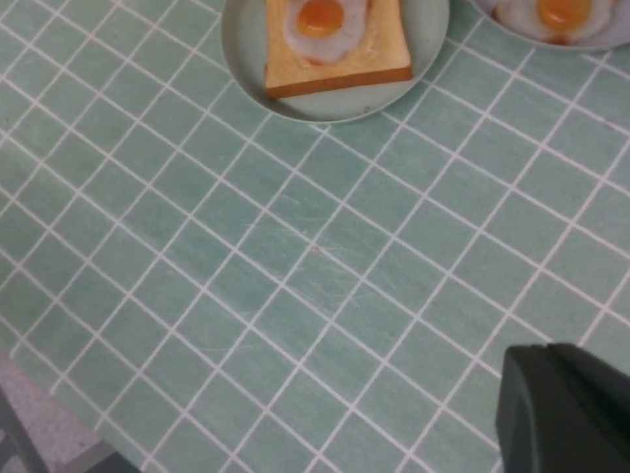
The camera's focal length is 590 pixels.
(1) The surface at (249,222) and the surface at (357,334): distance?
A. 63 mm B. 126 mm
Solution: B
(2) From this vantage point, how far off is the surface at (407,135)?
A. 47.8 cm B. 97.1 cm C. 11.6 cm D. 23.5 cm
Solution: A
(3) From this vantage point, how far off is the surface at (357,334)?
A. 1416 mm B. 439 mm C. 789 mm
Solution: B
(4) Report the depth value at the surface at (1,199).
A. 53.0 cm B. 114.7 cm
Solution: A
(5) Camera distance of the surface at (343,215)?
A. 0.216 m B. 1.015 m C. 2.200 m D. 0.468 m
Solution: D
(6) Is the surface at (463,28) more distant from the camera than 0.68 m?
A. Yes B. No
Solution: B
